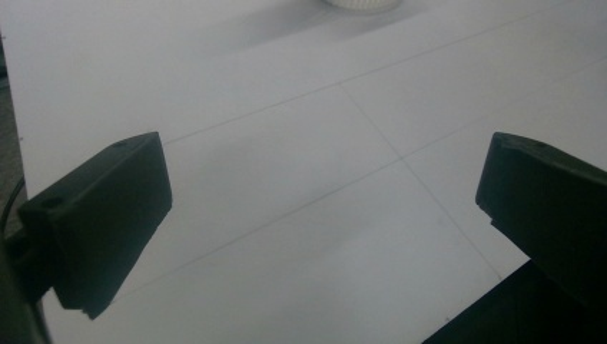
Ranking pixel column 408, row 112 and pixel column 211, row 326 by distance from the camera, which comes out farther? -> pixel column 408, row 112
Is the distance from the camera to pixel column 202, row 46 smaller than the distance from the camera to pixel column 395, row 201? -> no
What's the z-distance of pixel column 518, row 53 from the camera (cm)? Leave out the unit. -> 33.8
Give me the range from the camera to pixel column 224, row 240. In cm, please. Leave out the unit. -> 20.0
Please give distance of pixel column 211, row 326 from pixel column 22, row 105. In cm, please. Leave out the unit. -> 22.5
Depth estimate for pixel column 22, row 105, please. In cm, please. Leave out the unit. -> 23.8
